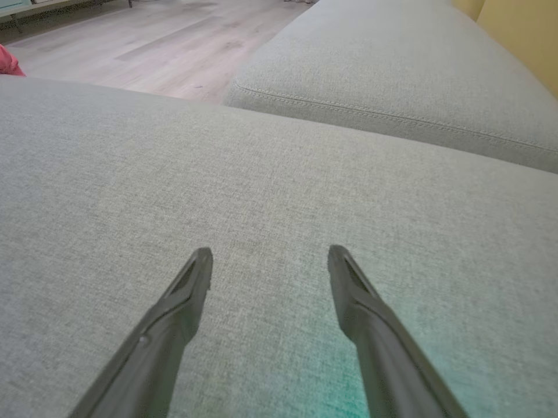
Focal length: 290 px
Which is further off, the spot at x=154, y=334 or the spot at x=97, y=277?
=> the spot at x=97, y=277
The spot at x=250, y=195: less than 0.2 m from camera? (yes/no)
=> yes
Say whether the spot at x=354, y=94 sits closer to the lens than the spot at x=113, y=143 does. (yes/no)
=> no
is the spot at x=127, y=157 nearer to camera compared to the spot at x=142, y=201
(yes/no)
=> no
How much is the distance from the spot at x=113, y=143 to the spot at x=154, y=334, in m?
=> 0.181 m
